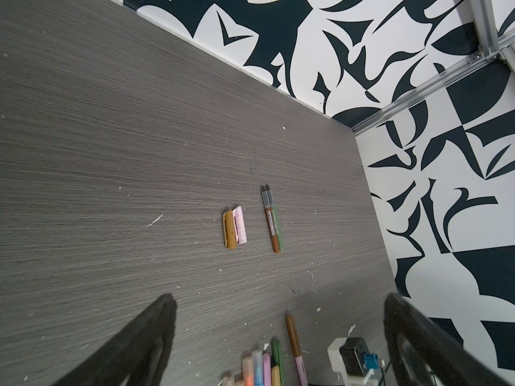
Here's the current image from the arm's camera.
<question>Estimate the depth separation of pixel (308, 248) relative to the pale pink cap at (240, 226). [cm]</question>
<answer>9.8 centimeters</answer>
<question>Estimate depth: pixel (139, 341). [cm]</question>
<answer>7.9 centimeters</answer>
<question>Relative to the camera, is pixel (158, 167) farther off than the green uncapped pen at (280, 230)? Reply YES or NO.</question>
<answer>NO</answer>
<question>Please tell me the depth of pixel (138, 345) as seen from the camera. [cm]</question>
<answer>7.9 centimeters</answer>
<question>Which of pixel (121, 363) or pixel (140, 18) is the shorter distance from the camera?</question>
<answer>pixel (121, 363)</answer>
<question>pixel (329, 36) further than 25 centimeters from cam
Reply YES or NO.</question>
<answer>YES</answer>
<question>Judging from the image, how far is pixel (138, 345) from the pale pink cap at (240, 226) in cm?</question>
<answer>28.7 centimeters</answer>
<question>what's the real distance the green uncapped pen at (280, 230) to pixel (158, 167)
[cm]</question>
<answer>24.0 centimeters</answer>
